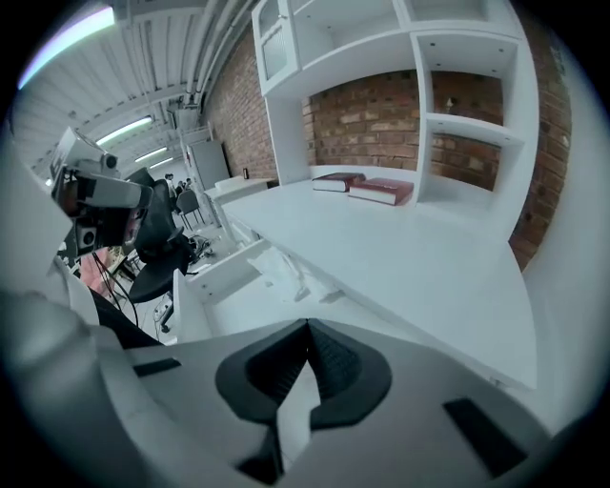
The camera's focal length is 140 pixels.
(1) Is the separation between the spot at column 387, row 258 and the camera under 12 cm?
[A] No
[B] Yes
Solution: [A] No
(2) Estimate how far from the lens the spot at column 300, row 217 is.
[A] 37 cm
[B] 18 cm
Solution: [A] 37 cm
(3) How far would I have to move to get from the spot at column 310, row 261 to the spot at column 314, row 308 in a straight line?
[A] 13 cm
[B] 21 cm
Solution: [A] 13 cm
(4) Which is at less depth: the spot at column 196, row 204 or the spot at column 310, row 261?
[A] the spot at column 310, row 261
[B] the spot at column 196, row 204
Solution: [A] the spot at column 310, row 261
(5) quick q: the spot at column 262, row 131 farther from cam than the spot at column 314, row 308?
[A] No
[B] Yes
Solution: [B] Yes
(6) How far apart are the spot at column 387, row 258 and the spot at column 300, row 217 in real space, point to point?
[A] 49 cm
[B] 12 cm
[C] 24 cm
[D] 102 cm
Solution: [C] 24 cm
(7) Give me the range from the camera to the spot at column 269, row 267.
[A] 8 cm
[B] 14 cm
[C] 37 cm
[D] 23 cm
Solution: [C] 37 cm
